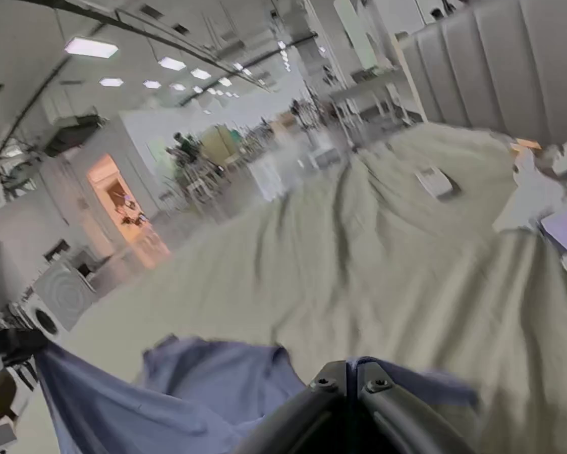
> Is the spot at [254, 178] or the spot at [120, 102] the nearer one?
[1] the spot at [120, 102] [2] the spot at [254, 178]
[2] the spot at [254, 178]
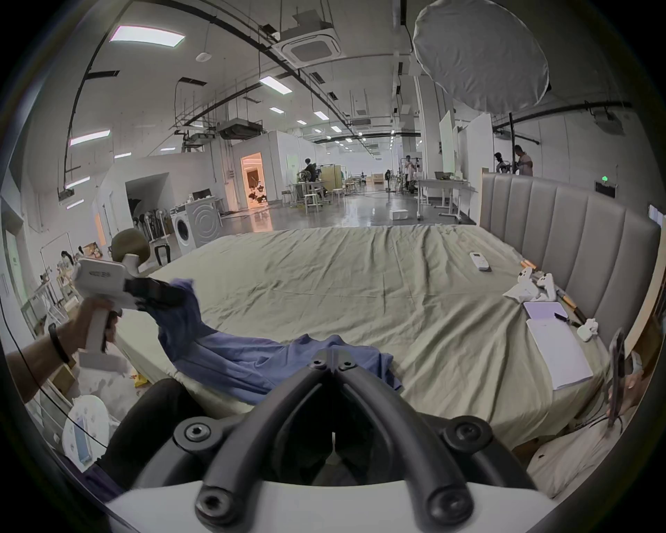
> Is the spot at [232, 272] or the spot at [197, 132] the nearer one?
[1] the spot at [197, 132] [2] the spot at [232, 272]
[2] the spot at [232, 272]
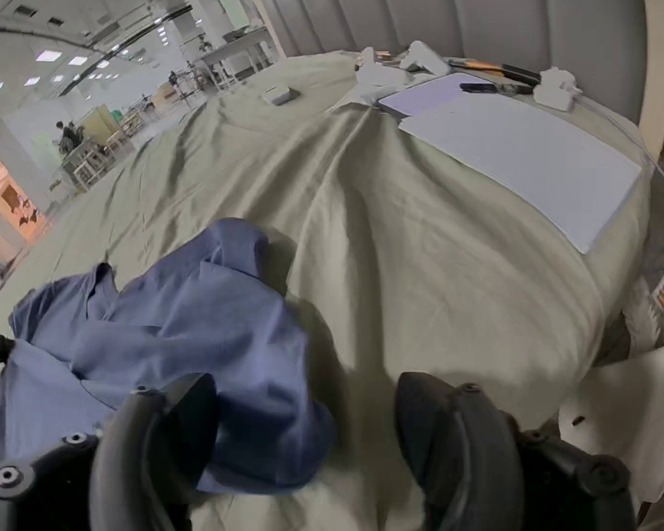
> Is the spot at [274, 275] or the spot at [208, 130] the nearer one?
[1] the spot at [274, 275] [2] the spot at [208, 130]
[1] the spot at [274, 275]
